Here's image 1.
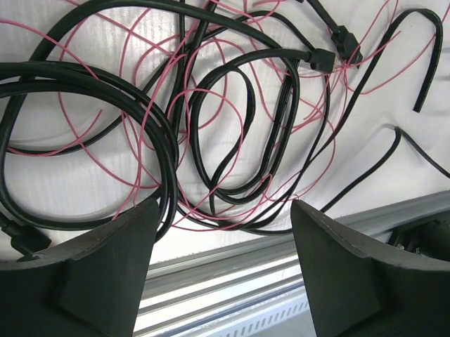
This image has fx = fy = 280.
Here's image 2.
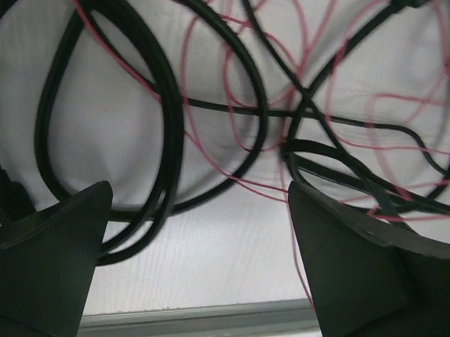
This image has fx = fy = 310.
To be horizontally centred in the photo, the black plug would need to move right.
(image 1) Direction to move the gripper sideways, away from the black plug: left.
